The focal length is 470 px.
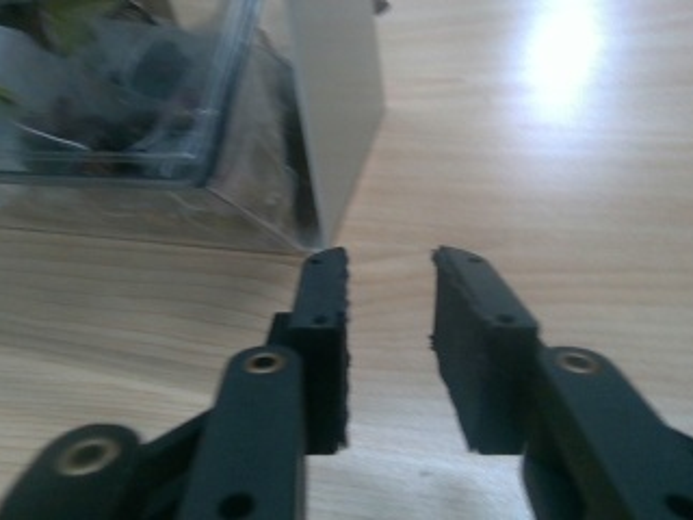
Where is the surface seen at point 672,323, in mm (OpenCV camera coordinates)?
(113, 22, 160)

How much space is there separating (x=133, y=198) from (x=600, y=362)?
0.157 m

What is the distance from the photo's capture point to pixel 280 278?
20.9cm

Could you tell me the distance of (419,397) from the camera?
0.160 meters

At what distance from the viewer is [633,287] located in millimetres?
173

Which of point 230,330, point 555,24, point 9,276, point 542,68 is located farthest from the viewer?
point 555,24

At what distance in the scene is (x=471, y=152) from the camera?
24.3 cm

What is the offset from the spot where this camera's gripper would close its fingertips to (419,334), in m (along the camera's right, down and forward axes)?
(0.017, 0.020, 0.064)

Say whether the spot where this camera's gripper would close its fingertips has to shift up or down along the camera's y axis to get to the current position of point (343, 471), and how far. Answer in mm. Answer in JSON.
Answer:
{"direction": "down", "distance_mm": 58}

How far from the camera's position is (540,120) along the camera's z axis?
0.821 feet

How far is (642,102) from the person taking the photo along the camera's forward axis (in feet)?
0.801

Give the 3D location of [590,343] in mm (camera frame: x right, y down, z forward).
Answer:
(84, 29, 161)

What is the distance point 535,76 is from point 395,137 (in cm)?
9.7

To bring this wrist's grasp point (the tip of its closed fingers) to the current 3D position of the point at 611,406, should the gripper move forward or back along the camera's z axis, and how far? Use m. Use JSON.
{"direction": "back", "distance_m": 0.052}

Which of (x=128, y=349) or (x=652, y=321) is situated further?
(x=128, y=349)

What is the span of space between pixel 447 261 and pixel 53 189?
6.45 inches

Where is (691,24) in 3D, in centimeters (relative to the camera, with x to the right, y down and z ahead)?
(21.4, -14.6, 28.8)

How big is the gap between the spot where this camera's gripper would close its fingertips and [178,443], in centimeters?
6.1

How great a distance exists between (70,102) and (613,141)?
24.3cm

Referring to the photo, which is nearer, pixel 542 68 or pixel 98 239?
pixel 98 239

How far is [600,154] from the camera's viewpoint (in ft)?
0.732

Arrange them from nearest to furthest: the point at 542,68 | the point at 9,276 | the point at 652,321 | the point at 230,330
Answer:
1. the point at 652,321
2. the point at 230,330
3. the point at 9,276
4. the point at 542,68

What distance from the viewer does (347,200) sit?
230mm

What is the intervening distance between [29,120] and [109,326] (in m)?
0.089

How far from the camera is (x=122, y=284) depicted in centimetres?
22.5

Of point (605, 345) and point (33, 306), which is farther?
point (33, 306)

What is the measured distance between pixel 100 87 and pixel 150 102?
0.021 metres
